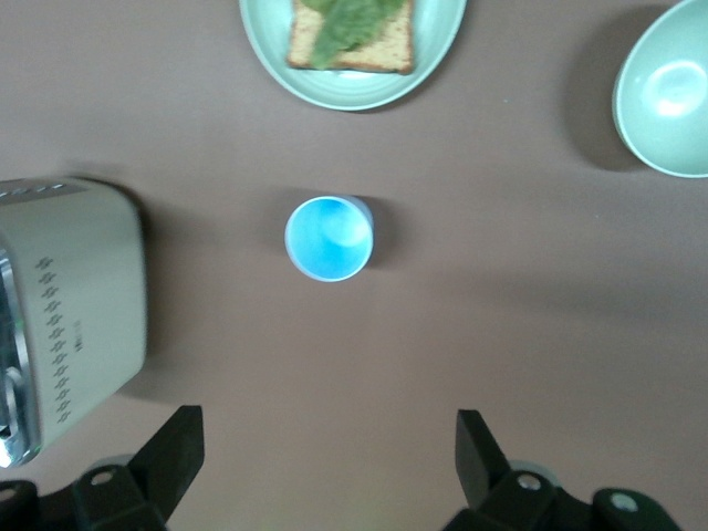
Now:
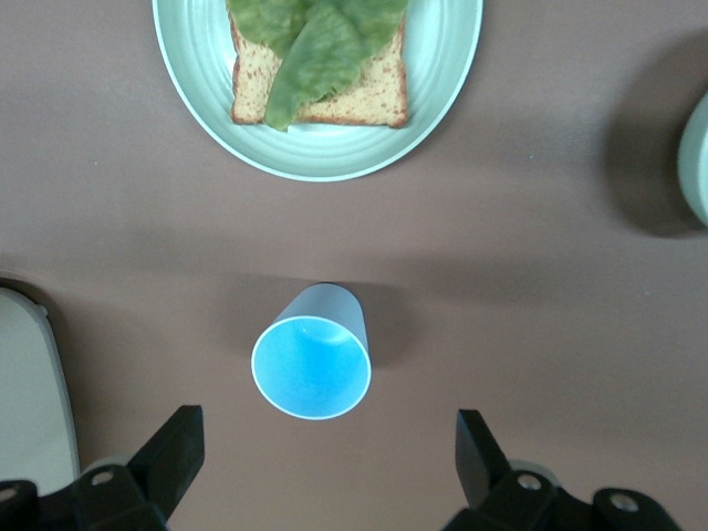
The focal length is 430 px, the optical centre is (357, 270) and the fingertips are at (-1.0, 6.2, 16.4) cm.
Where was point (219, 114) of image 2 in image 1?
[278, 59]
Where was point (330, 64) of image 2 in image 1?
[357, 22]
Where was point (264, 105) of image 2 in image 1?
[311, 52]
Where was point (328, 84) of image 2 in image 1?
[355, 36]
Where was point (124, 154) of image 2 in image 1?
[207, 90]
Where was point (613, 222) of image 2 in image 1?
[569, 156]
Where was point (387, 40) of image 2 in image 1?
[399, 6]
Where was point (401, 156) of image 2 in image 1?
[407, 91]
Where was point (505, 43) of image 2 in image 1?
[486, 13]
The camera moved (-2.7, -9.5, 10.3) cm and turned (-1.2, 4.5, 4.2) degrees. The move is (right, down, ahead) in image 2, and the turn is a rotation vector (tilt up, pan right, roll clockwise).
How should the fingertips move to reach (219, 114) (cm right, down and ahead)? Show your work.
Same point in image 1: (278, 59)
Lens distortion: small
Corrected for the turn = (278, 59) rotated by (1.2, -4.5, -4.2) degrees = (225, 51)
Parallax in y = 51 - 114 = -63 px
Pixels from centre = 51 - 270 = -219 px
Depth = (focal length × move down - pixels from centre × move ahead) / parallax = (430 × (-9.5) - (-219) × 10.3) / (-63) = (-4085 - (-2255.7)) / (-63) = -1829.3 / (-63) = 29.0 cm
Right of the camera = (x - centre x) × depth / focal length = (219 - 357) × 29.0 / 430 = -9.3 cm
Down from the camera = (y - centre y) × depth / focal length = (114 - 270) × 29.0 / 430 = -10.5 cm
Offset = (right, down, depth) - fingertips = (-9.3, -10.5, 29.0) - (-1.0, 6.2, 16.4) = (-8.3, -16.7, 12.6) cm
Would the fingertips close on that exact spot? no
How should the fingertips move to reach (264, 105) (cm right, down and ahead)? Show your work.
Same point in image 1: (311, 52)
Lens distortion: small
Corrected for the turn = (311, 52) rotated by (1.2, -4.5, -4.2) degrees = (259, 43)
Parallax in y = 43 - 105 = -62 px
Pixels from centre = 43 - 270 = -227 px
Depth = (focal length × move down - pixels from centre × move ahead) / parallax = (430 × (-9.5) - (-227) × 10.3) / (-62) = (-4085 - (-2338.1)) / (-62) = -1746.9 / (-62) = 28.2 cm
Right of the camera = (x - centre x) × depth / focal length = (264 - 357) × 28.2 / 430 = -6.1 cm
Down from the camera = (y - centre y) × depth / focal length = (105 - 270) × 28.2 / 430 = -10.8 cm
Offset = (right, down, depth) - fingertips = (-6.1, -10.8, 28.2) - (-1.0, 6.2, 16.4) = (-5.1, -17.0, 11.8) cm
Would the fingertips close on that exact spot? no
